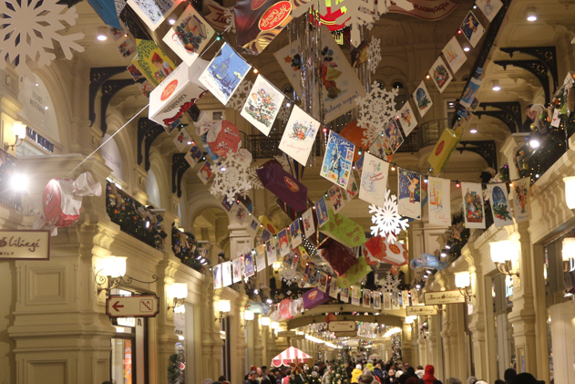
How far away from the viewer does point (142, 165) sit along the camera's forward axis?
16.9 metres

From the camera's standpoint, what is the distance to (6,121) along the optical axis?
11.0 meters

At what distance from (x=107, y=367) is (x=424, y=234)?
1341 centimetres

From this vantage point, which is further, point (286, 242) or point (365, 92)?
point (286, 242)

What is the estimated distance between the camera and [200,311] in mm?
21352

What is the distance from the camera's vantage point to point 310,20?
9.15m

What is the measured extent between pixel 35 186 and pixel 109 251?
2.15 metres

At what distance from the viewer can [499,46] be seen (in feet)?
36.1

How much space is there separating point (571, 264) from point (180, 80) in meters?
5.43

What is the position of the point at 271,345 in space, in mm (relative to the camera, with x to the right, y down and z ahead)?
(-788, 7359, 38991)

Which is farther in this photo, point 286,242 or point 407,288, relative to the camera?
point 407,288

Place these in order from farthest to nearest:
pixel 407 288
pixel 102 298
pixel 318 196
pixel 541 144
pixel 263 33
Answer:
pixel 407 288, pixel 318 196, pixel 102 298, pixel 541 144, pixel 263 33

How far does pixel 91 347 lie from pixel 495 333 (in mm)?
8012

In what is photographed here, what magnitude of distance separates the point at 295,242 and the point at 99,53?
425 cm

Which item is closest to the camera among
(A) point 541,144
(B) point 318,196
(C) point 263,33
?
(C) point 263,33

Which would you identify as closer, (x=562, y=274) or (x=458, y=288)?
(x=562, y=274)

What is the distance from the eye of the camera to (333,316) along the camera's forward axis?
39.3 metres

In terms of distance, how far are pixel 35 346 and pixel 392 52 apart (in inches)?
511

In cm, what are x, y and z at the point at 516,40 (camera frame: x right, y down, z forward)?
(309, -204, 1096)

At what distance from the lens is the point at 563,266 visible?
404 inches

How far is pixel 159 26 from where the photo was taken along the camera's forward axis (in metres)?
7.04

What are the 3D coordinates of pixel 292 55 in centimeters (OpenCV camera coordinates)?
(6, -162, 979)

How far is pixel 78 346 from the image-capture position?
1164 cm
